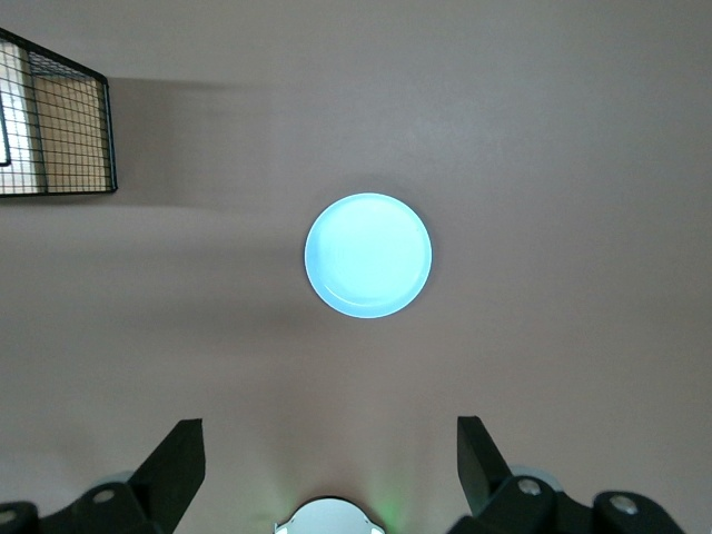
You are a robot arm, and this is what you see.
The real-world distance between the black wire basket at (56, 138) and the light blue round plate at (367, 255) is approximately 410 mm.
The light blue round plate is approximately 184 mm in width.
